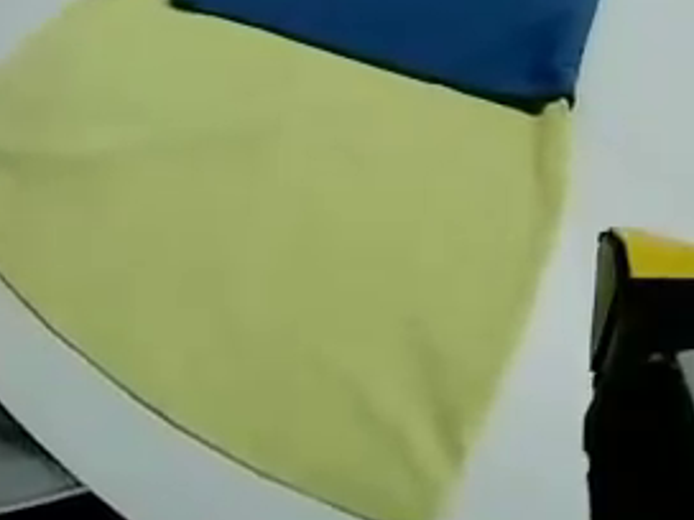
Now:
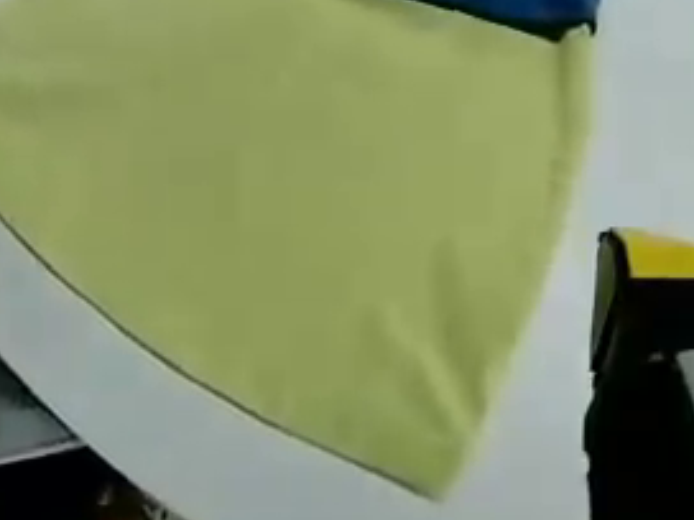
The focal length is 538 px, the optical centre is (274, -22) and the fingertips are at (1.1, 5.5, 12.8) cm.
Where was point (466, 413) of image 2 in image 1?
[445, 461]
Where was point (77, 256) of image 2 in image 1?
[76, 314]
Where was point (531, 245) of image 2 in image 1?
[507, 315]
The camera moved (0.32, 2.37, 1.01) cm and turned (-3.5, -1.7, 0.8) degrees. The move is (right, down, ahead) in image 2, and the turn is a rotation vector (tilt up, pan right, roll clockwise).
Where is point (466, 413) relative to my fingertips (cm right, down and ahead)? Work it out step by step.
Match in image 1: (445, 461)
Lens distortion: too large to triangulate
Depth by eye: about 14.2 cm
Right of the camera: about 7.2 cm
Down from the camera: about 16.2 cm
From the fingertips = (right, down, depth) - fingertips = (7.2, 16.2, 14.2) - (1.1, 5.5, 12.8) = (6.1, 10.7, 1.4) cm
Between the fingers? no
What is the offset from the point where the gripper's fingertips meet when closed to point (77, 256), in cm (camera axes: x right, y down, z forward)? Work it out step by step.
Match in image 1: (76, 314)
Lens distortion: too large to triangulate
Depth by eye: about 21.0 cm
Right of the camera: about -8.9 cm
Down from the camera: about 12.6 cm
From the fingertips = (right, down, depth) - fingertips = (-8.9, 12.6, 21.0) - (1.1, 5.5, 12.8) = (-10.0, 7.1, 8.2) cm
Between the fingers? no
